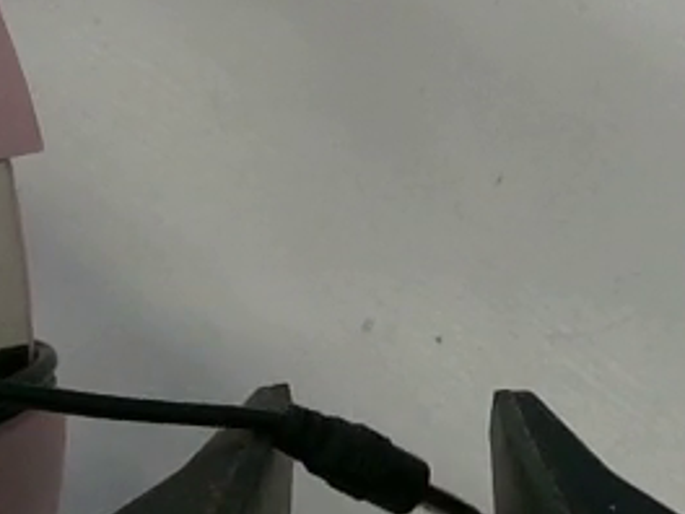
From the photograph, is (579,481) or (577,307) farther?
(577,307)

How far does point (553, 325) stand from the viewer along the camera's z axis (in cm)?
32.1

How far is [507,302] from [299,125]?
89 mm

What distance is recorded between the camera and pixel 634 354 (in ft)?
1.044

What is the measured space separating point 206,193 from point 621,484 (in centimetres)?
24.7

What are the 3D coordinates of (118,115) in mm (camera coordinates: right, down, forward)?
(-74, -47, 343)

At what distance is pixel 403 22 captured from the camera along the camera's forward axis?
343 mm

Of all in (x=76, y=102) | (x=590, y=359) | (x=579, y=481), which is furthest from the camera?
(x=76, y=102)

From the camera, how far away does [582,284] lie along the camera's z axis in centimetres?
32.3

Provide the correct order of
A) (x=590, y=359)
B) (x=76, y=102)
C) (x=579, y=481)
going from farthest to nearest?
(x=76, y=102)
(x=590, y=359)
(x=579, y=481)

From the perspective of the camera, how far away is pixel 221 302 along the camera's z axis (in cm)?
32.9

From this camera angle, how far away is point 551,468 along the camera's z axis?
0.355ft

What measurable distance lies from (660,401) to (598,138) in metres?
0.087

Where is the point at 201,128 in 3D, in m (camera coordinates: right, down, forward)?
(-0.046, -0.042, 0.340)

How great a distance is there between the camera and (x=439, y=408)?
0.319 meters

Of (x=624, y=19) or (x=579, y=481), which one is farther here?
(x=624, y=19)

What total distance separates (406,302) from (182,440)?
8.2 cm

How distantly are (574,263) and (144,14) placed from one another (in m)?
0.166

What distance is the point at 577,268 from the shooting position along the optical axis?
32.4 centimetres

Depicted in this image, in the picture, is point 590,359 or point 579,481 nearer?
point 579,481

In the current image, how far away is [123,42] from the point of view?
347 millimetres

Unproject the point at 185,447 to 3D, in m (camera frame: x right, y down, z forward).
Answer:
(-0.048, 0.059, 0.321)
